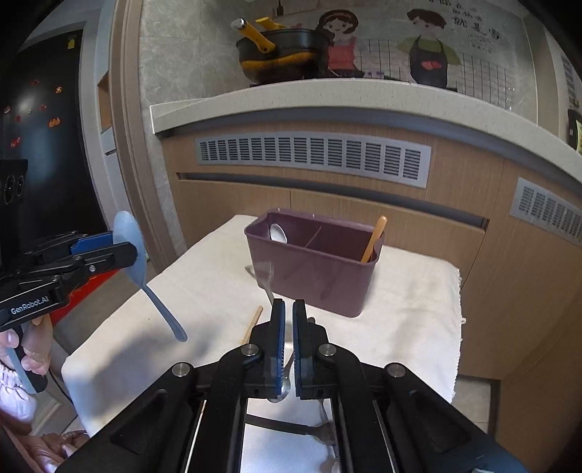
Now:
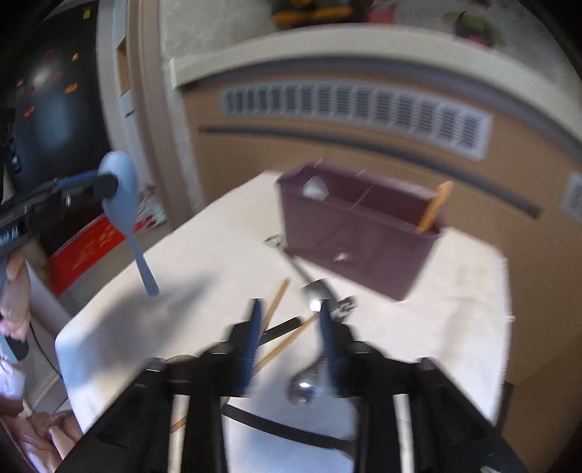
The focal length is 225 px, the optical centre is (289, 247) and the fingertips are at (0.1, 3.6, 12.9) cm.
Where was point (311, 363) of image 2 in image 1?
[284, 369]
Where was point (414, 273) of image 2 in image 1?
[363, 293]
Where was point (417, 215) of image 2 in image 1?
[364, 245]
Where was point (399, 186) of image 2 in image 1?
[347, 223]
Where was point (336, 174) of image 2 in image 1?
[295, 216]
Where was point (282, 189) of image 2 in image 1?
[251, 234]
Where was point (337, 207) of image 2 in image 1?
[295, 246]
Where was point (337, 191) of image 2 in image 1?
[295, 233]
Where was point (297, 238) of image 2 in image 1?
[265, 274]
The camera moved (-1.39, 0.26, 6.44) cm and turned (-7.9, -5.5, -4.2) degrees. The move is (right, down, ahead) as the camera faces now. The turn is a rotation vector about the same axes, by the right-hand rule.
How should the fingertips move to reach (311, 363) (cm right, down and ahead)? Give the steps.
Same point in image 1: (284, 369)
Lens distortion: too large to triangulate
Depth by eye ≈ 18.6 cm
Right of the camera ≈ 2.0 cm
Down from the camera ≈ 10.7 cm
From the fingertips = (right, down, depth) − fingertips = (2.0, 10.7, 18.6) − (0.1, 3.6, 12.9) = (1.9, 7.1, 5.7) cm
Is that point where the fingertips would close? no
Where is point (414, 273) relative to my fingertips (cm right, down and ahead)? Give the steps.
Same point in image 1: (363, 293)
Lens distortion: too large to triangulate
Depth by eye ≈ 19.3 cm
Right of the camera ≈ 12.2 cm
Down from the camera ≈ 2.5 cm
From the fingertips = (right, down, depth) − fingertips = (12.2, 2.5, 19.3) − (0.1, 3.6, 12.9) = (12.1, -1.1, 6.4) cm
Is that point where the fingertips would close? no
